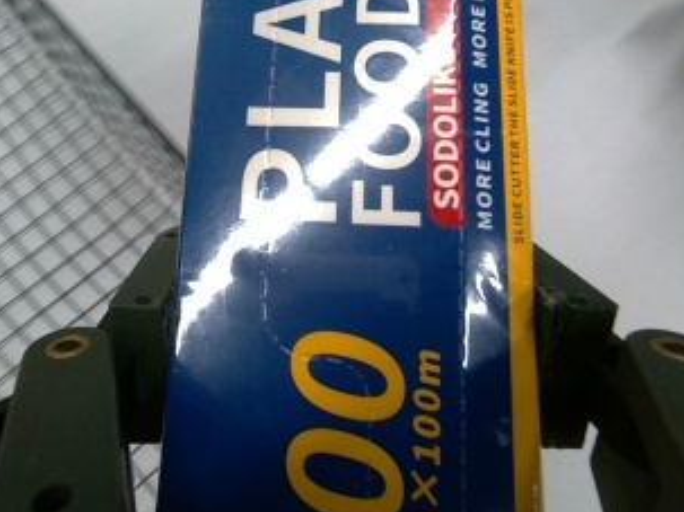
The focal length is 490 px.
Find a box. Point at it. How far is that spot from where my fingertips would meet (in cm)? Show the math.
Where the fingertips would meet: at (330, 259), depth ~ 11.2 cm
Box: at (355, 413), depth ~ 7.1 cm
Forward = object depth - fingertip depth = 7.1 - 11.2 = -4.1 cm
Right of the fingertips ~ 0.0 cm
Down from the fingertips ~ 2.2 cm
Total distance = sqrt(forward**2 + right**2 + down**2) = sqrt((-4.1)**2 + 0.0**2 + 2.2**2) = 4.7 cm
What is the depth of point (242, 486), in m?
0.070
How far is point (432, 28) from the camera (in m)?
0.082
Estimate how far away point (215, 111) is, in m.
0.082
